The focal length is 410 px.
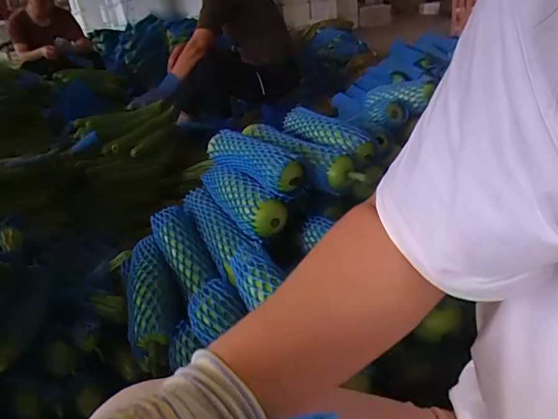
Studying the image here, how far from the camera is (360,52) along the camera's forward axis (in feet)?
8.80

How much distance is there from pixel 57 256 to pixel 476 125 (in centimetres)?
85.3

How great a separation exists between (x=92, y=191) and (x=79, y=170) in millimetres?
75

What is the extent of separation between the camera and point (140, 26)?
98.54 inches

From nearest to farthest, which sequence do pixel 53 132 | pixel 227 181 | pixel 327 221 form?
pixel 327 221 → pixel 227 181 → pixel 53 132

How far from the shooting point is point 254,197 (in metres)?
0.61

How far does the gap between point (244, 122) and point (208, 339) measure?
1.93m

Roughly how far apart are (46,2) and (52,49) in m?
0.21

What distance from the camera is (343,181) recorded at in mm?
615

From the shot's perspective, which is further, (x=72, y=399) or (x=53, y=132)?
(x=53, y=132)

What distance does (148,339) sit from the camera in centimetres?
55.3

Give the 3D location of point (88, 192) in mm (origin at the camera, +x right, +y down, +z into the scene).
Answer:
(-566, -51, 1212)

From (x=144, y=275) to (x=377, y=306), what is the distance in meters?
0.43

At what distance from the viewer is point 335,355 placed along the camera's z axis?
263 mm

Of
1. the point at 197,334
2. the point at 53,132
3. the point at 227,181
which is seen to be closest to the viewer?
the point at 197,334

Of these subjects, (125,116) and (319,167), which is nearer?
(319,167)

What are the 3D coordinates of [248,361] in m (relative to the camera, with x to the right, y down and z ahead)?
(-0.018, 0.089, 0.239)

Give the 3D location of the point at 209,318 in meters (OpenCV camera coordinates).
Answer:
(-0.085, 0.133, 0.496)

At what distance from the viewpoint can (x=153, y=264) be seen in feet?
2.11

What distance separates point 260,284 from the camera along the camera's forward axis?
0.49 meters

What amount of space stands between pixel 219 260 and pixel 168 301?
0.10 metres

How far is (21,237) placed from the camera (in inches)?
31.86

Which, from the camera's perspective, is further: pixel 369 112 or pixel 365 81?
pixel 365 81
